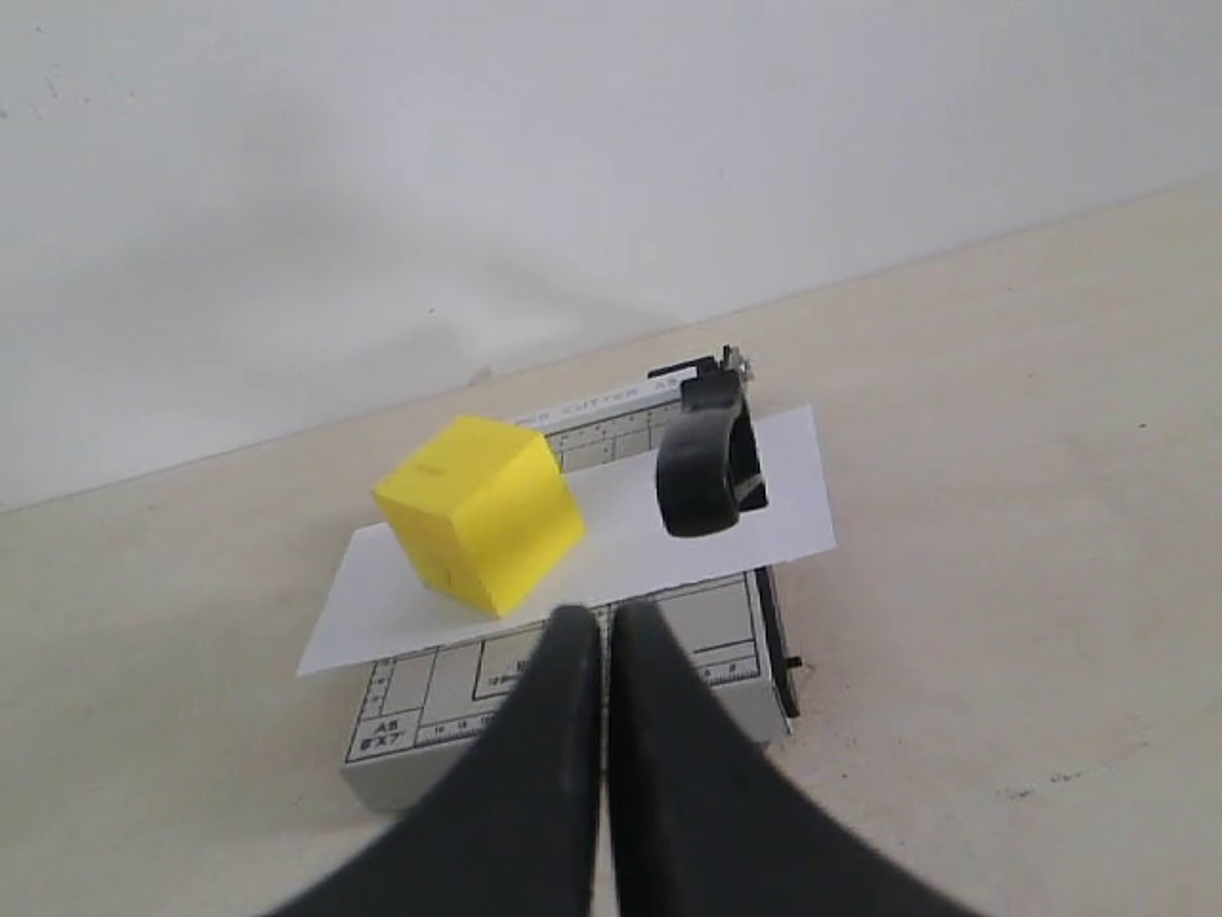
**Question:** Would you mind estimating how wide the cube is in mm?
**Answer:** 86

**Question:** camera to the cube distance pls
Measure in mm.
**Answer:** 397

